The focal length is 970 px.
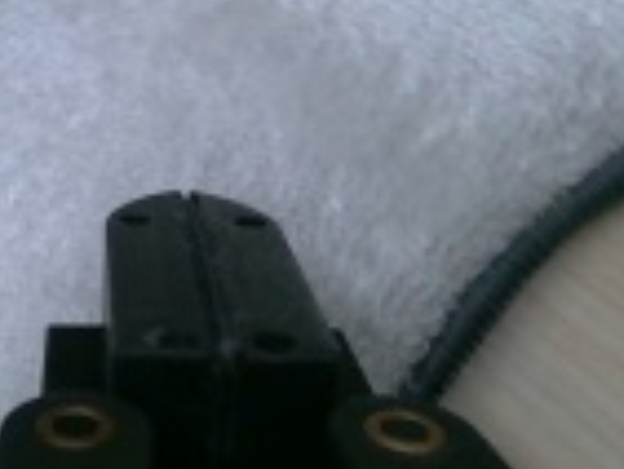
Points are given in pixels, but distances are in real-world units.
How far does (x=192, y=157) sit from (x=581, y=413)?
61 mm

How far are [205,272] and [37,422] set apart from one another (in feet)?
0.08

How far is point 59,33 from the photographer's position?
0.482 feet

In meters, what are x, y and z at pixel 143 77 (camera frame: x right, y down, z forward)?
(-0.026, -0.024, 0.145)

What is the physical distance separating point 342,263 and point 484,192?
22 mm

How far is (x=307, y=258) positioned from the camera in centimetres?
13.4

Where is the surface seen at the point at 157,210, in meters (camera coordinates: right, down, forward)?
(-0.017, -0.003, 0.105)

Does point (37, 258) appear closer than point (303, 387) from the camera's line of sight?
No

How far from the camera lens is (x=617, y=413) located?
133mm

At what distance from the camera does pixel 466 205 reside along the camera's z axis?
0.458ft

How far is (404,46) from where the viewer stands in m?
0.15

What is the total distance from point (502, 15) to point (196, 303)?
88 millimetres

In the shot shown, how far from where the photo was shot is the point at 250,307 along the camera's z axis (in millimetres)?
82

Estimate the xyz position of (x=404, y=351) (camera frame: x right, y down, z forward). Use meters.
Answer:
(0.011, 0.015, 0.131)

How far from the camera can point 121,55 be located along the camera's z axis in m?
0.15

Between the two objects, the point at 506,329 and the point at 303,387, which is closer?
the point at 303,387

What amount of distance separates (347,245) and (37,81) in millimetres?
53

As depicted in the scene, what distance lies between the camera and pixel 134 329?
0.08 m

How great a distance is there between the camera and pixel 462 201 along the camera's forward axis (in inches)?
5.51

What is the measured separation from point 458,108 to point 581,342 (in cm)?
3.6
